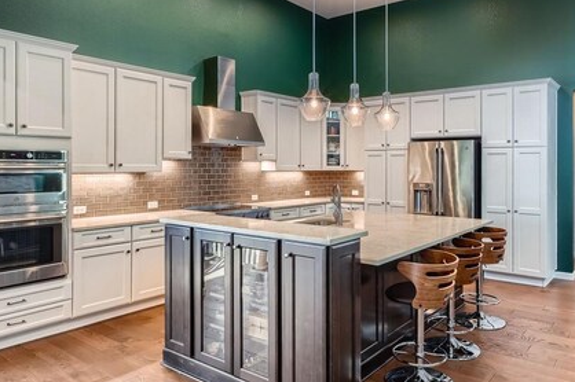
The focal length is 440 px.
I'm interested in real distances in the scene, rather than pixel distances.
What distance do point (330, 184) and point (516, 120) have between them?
331cm

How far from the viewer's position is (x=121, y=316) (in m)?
4.55

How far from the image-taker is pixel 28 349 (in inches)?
149

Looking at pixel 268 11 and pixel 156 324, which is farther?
pixel 268 11

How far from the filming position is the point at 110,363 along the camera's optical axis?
3482 mm

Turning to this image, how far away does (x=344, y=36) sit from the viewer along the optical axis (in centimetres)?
750

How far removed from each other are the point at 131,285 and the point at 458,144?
13.6 feet

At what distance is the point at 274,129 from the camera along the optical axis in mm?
6298

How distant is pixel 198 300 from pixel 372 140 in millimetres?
4184

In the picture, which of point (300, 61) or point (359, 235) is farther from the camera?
point (300, 61)

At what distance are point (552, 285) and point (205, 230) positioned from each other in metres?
4.52

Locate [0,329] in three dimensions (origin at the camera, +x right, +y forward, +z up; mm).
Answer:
(-2222, 3710, -1069)

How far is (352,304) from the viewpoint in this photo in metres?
2.58

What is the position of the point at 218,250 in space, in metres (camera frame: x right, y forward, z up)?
(-0.45, 3.01, -0.39)

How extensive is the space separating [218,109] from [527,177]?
3.92 metres

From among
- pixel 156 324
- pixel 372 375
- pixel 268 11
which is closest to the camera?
pixel 372 375

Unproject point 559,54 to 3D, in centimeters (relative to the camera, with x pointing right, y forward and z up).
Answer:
(354, 544, 178)

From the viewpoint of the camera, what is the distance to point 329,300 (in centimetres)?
243

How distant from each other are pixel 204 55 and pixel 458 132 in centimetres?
350

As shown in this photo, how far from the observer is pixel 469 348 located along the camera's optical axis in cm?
347

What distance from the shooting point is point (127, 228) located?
4.44 meters

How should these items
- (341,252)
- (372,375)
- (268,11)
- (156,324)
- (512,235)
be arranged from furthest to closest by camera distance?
(268,11) → (512,235) → (156,324) → (372,375) → (341,252)

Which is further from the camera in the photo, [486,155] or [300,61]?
[300,61]
